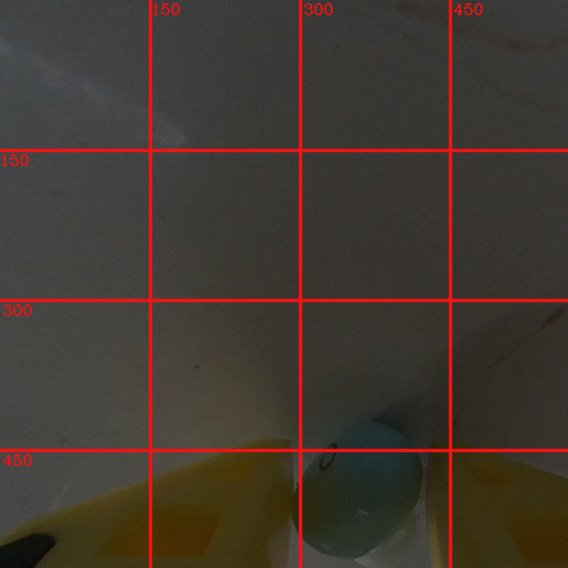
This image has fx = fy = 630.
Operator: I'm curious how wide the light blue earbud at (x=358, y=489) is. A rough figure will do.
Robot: Around 19 mm
